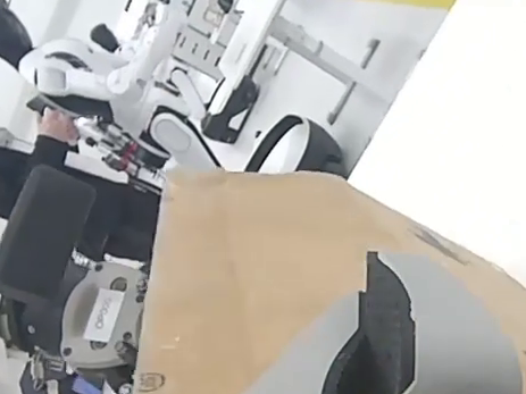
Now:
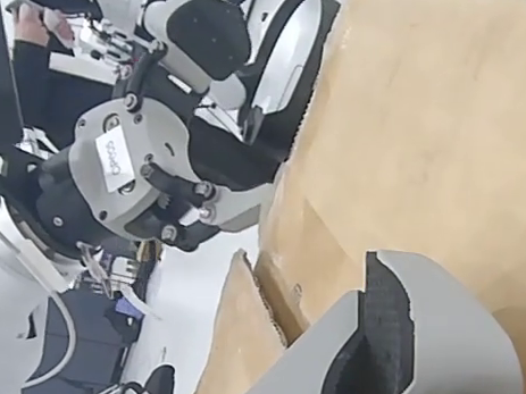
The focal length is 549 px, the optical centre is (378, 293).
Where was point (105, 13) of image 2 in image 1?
[115, 117]
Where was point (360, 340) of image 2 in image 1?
on the gripper
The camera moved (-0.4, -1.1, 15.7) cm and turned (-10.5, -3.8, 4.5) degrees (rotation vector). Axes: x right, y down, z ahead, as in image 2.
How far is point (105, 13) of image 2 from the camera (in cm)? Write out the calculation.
In image 1: (115, 117)
Lens distortion: too large to triangulate
Estimated depth ≈ 184.0 cm
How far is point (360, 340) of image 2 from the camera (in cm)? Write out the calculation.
In image 1: it moves with the camera, so can't triangulate
Estimated depth ≈ 10.5 cm
